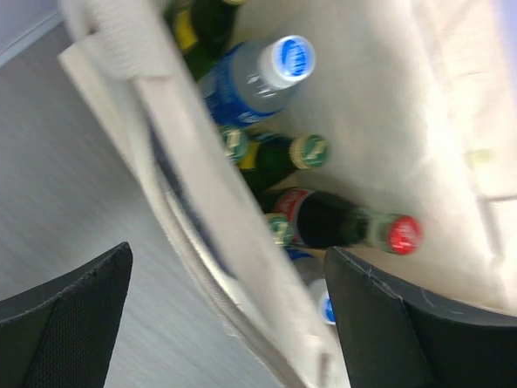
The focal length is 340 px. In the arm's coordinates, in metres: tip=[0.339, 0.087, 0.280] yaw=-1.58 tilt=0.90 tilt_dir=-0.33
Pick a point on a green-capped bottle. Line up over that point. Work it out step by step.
Green-capped bottle: at (275, 156)
Where the gripper would land: (231, 252)
Gap right in the picture: about 0.088 m
Gap up in the picture: about 0.059 m
Picture right, in the arm's axes = (cos(yaw), sin(yaw)) = (cos(-1.58), sin(-1.58)) = (-0.009, -1.000)
Picture up, in the arm's axes = (-sin(yaw), cos(yaw)) = (1.000, -0.009)
Move = gap right * picture right + gap up * picture up = 0.088 * (-0.009, -1.000) + 0.059 * (1.000, -0.009) = (0.058, -0.089) m
Target = tip + move = (0.339, 0.087) + (0.058, -0.089) = (0.397, -0.002) m
Length of the move = sqrt(0.058^2 + (-0.089)^2) = 0.106 m
Lined up before moving (within 0.02 m)? 0.106 >= 0.02, so no
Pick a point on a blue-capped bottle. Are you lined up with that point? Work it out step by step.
Blue-capped bottle: at (252, 83)
Where the gripper would land: (231, 252)
Gap right in the picture: about 0.053 m
Gap up in the picture: about 0.108 m
Picture right, in the arm's axes = (cos(yaw), sin(yaw)) = (cos(-1.58), sin(-1.58)) = (-0.009, -1.000)
Picture up, in the arm's axes = (-sin(yaw), cos(yaw)) = (1.000, -0.009)
Move = gap right * picture right + gap up * picture up = 0.053 * (-0.009, -1.000) + 0.108 * (1.000, -0.009) = (0.108, -0.054) m
Target = tip + move = (0.339, 0.087) + (0.108, -0.054) = (0.447, 0.033) m
Length of the move = sqrt(0.108^2 + (-0.054)^2) = 0.121 m
Lined up (within 0.02 m)? 0.121 >= 0.02, so no
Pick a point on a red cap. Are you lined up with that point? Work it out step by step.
Red cap: at (405, 231)
Where the gripper would land: (231, 252)
Gap right in the picture: about 0.133 m
Gap up in the picture: about 0.001 m
Picture right, in the arm's axes = (cos(yaw), sin(yaw)) = (cos(-1.58), sin(-1.58)) = (-0.009, -1.000)
Picture up, in the arm's axes = (-sin(yaw), cos(yaw)) = (1.000, -0.009)
Move = gap right * picture right + gap up * picture up = 0.133 * (-0.009, -1.000) + 0.001 * (1.000, -0.009) = (0.000, -0.133) m
Target = tip + move = (0.339, 0.087) + (0.000, -0.133) = (0.339, -0.046) m
Length of the move = sqrt(0.000^2 + (-0.133)^2) = 0.133 m
Lined up (within 0.02 m)? 0.133 >= 0.02, so no
